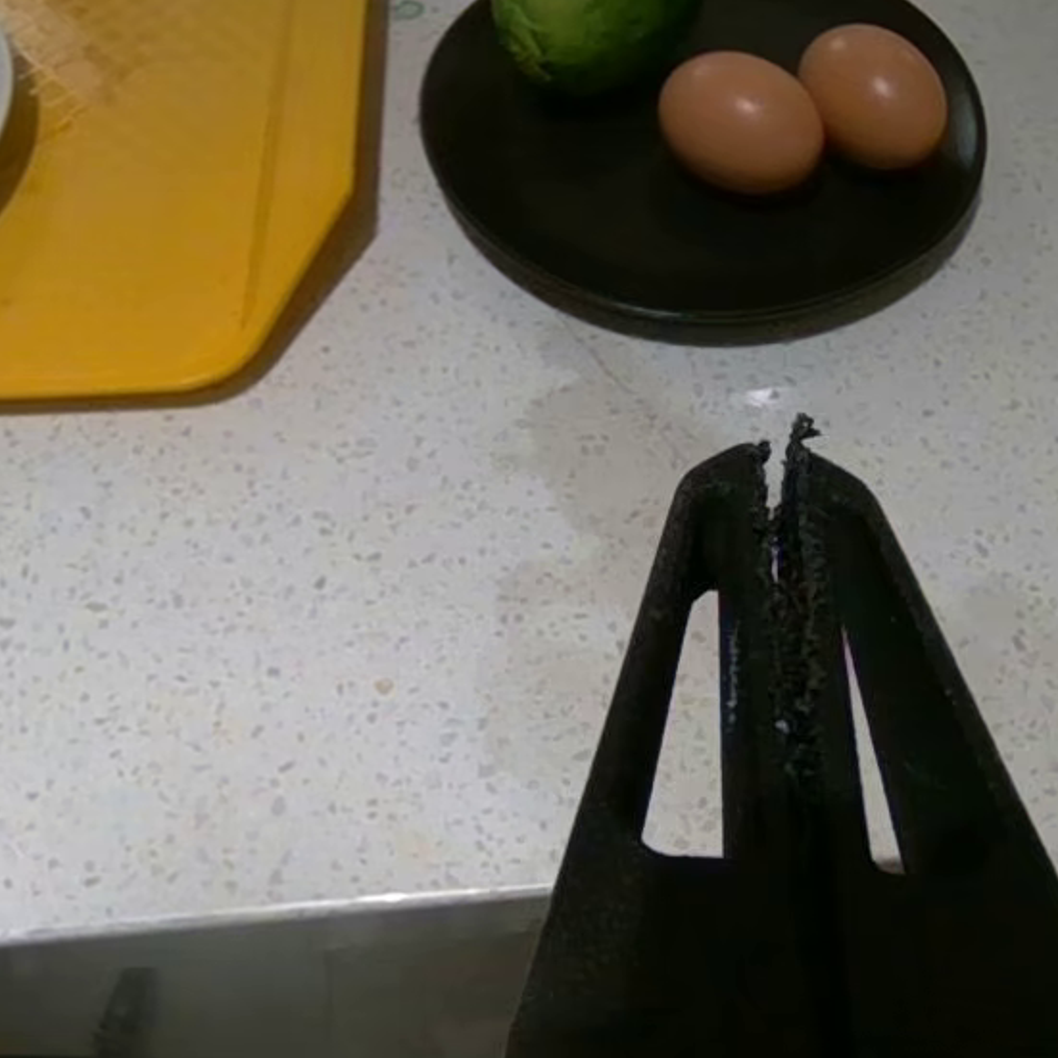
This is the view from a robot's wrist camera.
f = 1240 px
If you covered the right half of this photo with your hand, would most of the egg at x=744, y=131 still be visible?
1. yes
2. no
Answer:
2
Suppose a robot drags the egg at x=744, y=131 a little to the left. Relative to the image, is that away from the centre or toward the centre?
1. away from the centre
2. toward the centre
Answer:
2
